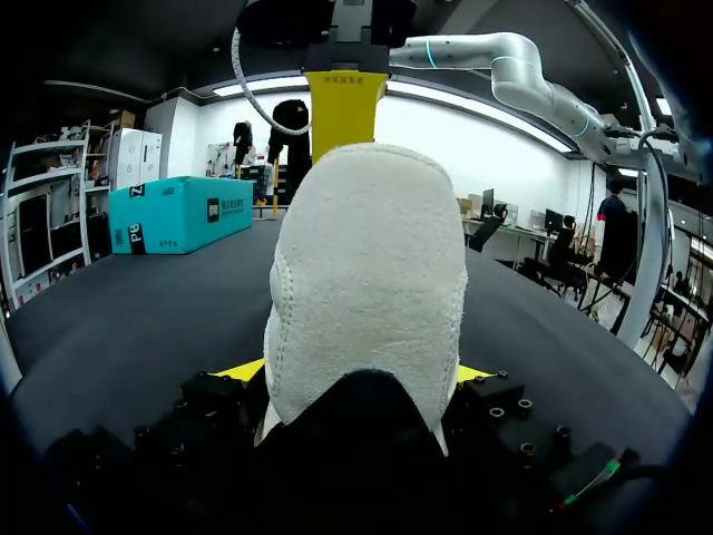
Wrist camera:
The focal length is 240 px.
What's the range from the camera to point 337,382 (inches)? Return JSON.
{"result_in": 2.5}
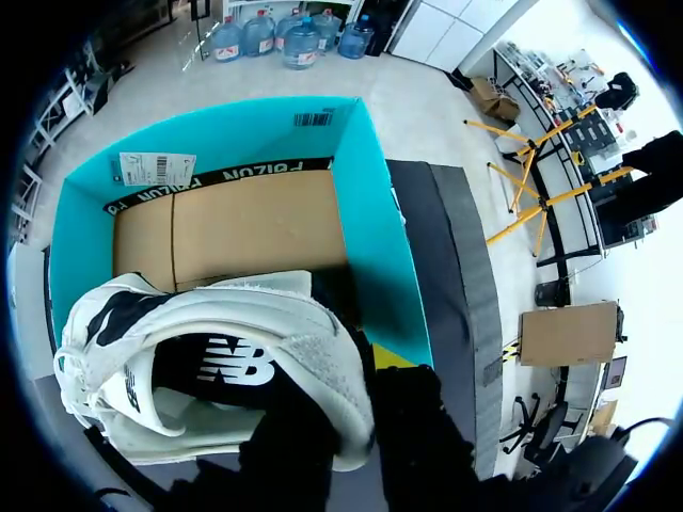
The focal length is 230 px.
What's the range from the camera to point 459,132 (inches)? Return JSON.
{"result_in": 63.1}
